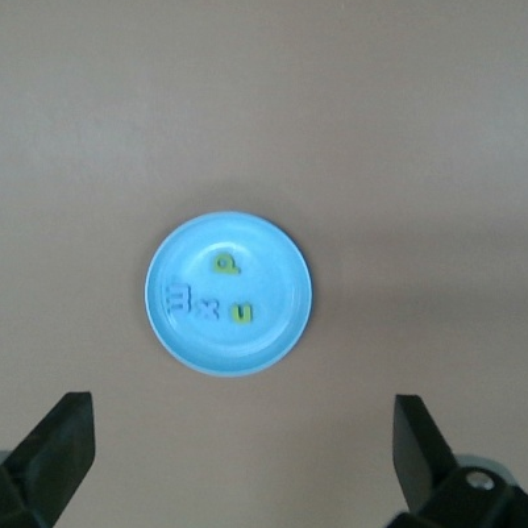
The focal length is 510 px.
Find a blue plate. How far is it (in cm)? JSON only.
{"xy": [228, 285], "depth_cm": 63.2}
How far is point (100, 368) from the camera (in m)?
0.64
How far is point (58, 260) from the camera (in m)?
0.63
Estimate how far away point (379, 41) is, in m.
0.61
